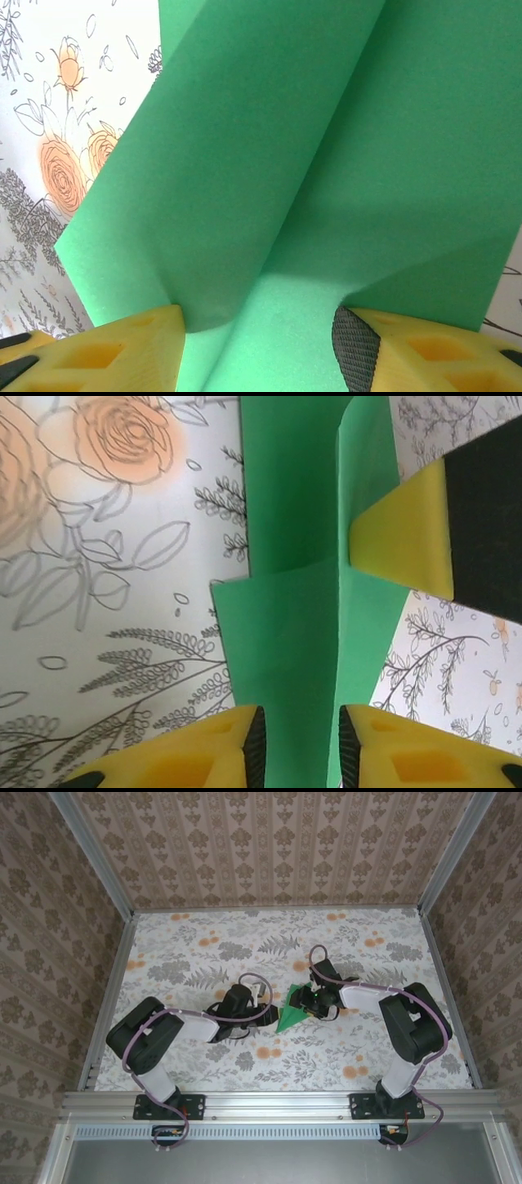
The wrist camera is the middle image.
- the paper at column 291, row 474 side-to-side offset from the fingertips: 0.003 m to the left
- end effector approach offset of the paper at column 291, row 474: 0.079 m
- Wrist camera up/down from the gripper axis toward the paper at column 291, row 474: up
